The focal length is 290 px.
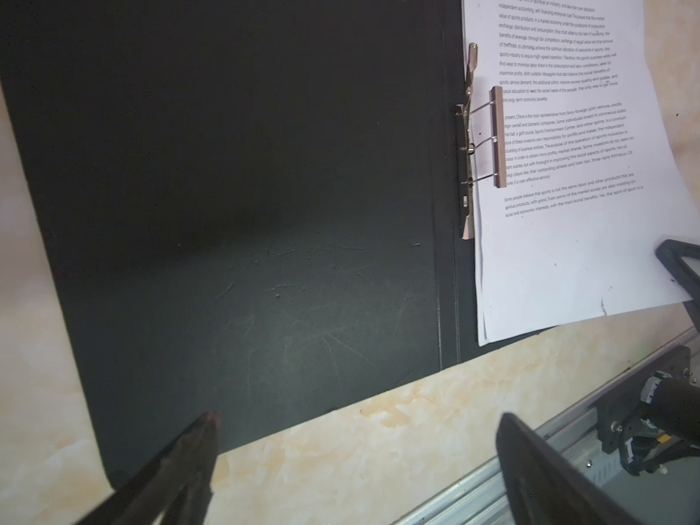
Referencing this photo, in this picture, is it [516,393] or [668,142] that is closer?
[516,393]

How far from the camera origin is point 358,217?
0.678 feet

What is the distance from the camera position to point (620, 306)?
0.342 metres

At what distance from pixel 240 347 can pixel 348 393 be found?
0.281 ft

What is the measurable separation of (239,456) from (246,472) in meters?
0.013

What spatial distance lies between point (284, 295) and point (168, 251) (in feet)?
0.228

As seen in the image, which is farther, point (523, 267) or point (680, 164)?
point (680, 164)

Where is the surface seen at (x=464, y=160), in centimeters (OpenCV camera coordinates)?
(9.2, -7.6, 23.3)

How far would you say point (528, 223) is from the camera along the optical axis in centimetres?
26.9

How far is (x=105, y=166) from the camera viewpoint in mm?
153

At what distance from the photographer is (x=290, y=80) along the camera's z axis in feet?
0.591

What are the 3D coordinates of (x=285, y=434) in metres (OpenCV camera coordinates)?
(-0.045, 0.113, 0.207)

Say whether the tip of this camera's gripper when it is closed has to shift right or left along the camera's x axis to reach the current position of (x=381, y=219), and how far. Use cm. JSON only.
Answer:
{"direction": "right", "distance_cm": 2.2}

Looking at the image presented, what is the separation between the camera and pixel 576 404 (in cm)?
33.4

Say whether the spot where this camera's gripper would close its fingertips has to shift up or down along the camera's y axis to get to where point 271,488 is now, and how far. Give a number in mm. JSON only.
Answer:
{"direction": "down", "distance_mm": 98}

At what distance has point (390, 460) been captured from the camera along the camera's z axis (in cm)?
24.4

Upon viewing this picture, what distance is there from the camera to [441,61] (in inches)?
8.55

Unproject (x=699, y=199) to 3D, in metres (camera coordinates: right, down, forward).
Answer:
(0.473, -0.080, 0.386)

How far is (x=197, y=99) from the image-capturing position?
0.164m

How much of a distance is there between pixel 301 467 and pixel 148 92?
0.241 m

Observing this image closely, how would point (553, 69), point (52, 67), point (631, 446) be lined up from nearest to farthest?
point (52, 67)
point (553, 69)
point (631, 446)

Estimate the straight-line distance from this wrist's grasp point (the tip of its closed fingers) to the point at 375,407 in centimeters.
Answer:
15.1

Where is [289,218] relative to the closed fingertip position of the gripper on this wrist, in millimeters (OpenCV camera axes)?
(-40, -77, 95)

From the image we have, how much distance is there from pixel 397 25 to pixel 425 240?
142 millimetres

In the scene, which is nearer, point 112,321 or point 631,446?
point 112,321

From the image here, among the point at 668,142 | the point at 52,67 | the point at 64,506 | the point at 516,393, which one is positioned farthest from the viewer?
the point at 668,142

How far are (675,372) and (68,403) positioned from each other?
64.7cm
